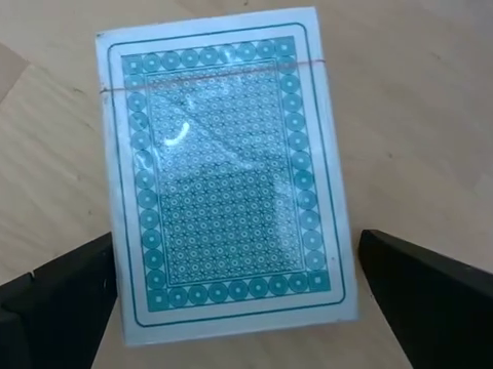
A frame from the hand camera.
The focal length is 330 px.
Find the gripper displacement, left-right and up-down in the camera view, that aligns it with the playing card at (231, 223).
Answer: 0.4 cm left / 1.2 cm up
What distance separates the playing card from the camera?
Answer: about 9.6 cm
